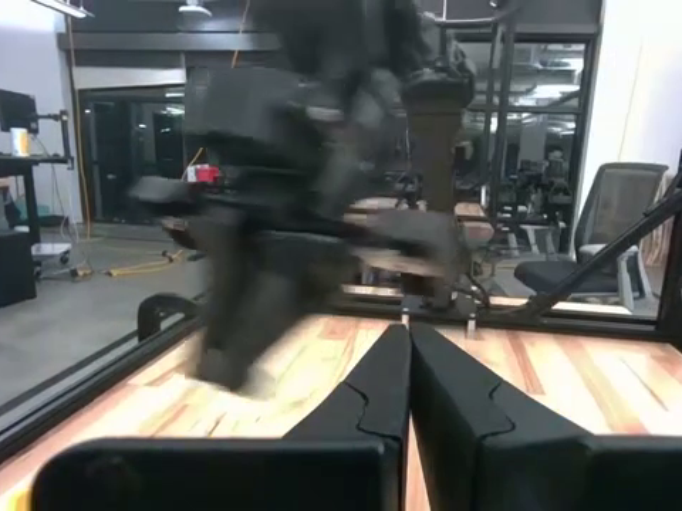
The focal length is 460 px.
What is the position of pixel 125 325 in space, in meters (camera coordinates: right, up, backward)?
(-1.370, -0.450, -3.013)

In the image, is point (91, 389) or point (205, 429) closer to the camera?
point (205, 429)

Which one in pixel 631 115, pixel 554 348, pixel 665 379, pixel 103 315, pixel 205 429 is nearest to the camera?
pixel 205 429

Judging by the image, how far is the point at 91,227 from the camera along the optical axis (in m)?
5.154

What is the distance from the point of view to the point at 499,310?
0.759 meters

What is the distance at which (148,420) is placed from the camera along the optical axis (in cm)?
46.9

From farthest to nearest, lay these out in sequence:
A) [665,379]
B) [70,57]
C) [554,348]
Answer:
[70,57] > [554,348] > [665,379]

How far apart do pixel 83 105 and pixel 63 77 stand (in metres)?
0.324

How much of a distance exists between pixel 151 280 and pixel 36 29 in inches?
114.51

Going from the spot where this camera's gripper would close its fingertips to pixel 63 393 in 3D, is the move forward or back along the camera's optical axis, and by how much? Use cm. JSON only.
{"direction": "forward", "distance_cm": 38.6}

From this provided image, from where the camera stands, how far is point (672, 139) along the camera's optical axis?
3.418 meters

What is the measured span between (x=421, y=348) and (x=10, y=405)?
2.579m

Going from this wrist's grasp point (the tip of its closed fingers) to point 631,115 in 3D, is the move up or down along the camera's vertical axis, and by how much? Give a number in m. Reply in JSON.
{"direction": "up", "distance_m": 1.143}

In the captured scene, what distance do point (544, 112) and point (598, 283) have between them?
93.77 inches

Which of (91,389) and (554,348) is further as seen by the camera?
(554,348)

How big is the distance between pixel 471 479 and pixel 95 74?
584.5 cm

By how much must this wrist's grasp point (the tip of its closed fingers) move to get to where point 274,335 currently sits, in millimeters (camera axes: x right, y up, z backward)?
(-48, -18, -111)

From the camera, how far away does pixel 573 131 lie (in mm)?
3881

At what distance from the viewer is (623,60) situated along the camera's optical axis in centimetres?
352.3

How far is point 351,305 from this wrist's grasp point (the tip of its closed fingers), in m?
0.695

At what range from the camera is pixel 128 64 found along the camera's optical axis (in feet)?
16.086

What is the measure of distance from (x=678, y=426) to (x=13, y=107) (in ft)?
14.918

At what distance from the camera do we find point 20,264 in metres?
3.398

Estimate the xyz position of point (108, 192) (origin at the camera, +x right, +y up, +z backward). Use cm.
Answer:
(-251.5, 68.6, -514.7)

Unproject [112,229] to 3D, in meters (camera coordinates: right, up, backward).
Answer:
(-2.511, 0.290, -5.232)

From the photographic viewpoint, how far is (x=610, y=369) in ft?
1.948

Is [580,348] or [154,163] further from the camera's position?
[154,163]
